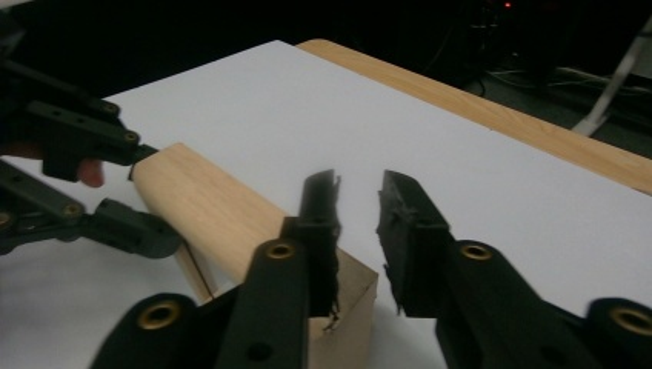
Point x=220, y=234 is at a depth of 5.3 in.
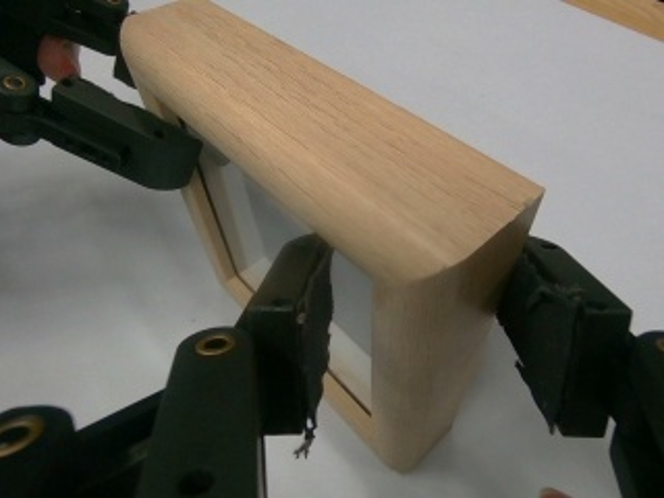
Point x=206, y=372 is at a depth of 2.5 in.
